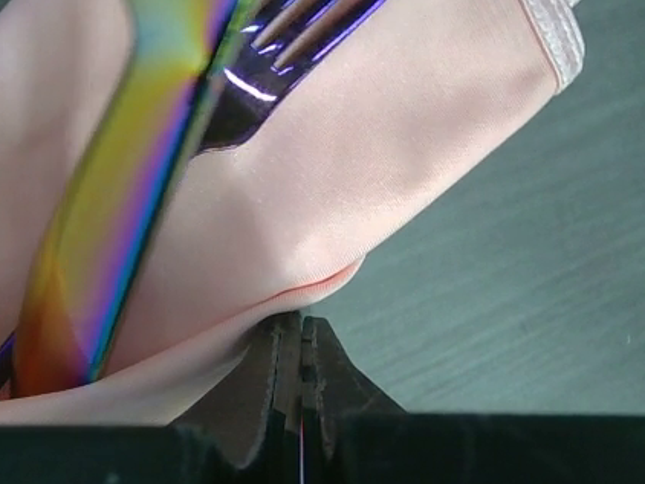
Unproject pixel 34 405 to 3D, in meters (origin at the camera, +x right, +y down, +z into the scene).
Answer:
(-0.058, 0.033, 0.118)

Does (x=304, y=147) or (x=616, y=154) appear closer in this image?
(x=304, y=147)

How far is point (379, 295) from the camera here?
0.535 ft

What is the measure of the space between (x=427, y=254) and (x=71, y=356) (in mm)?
94

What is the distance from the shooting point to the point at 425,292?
0.559 feet

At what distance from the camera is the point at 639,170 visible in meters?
0.192

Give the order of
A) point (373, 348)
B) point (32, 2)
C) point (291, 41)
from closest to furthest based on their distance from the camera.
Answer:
point (32, 2)
point (291, 41)
point (373, 348)

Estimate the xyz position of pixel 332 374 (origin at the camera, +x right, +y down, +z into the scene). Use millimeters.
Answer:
(2, 23, 103)

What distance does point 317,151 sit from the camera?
0.442ft

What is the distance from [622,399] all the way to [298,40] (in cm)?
19.6

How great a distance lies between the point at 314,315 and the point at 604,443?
0.403 feet

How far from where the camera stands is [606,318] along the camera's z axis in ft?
0.695

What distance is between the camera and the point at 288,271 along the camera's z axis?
14.0cm

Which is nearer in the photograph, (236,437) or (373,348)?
(236,437)

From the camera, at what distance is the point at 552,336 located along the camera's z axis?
7.97 inches

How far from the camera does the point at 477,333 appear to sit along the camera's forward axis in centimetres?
18.5

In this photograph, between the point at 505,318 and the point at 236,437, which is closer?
the point at 236,437

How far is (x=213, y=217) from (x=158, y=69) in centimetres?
3.6

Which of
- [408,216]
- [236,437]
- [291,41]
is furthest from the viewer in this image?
[408,216]

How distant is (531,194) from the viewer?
0.175 metres

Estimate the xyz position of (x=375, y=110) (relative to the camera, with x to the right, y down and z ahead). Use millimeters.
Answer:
(12, -30, 136)

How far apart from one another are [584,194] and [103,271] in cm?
14.3

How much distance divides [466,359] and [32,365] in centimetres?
12.5
